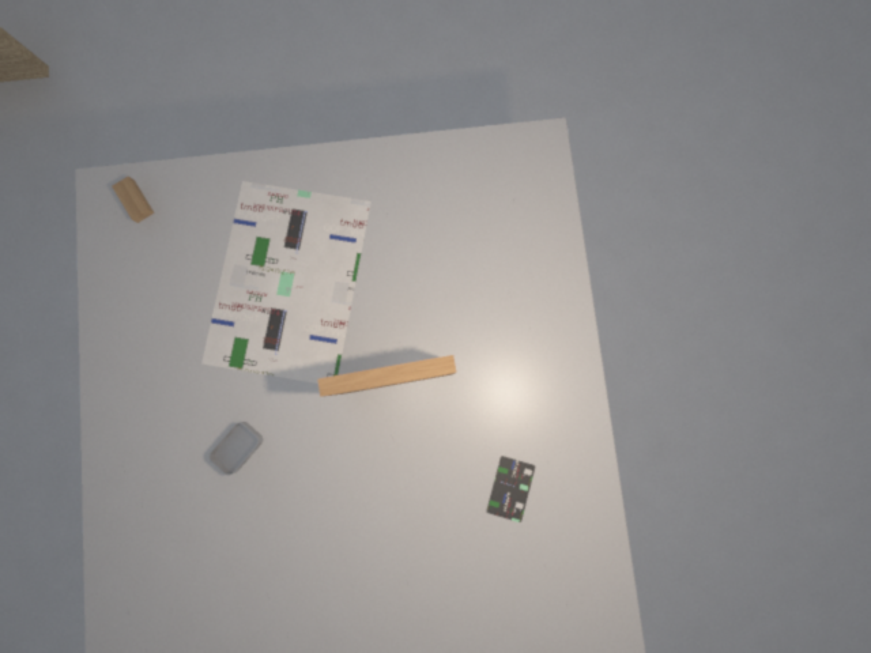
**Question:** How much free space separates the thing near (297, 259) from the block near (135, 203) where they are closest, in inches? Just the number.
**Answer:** 5

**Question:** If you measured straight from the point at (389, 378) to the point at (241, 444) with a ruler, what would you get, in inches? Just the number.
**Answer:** 12

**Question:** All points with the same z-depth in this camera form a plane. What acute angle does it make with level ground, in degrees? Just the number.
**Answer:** 7

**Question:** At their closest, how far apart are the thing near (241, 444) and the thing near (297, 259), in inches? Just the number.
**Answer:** 3

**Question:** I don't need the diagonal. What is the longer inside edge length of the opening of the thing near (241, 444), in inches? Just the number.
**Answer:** 3

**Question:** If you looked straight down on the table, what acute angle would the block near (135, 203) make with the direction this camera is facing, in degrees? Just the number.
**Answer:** 31

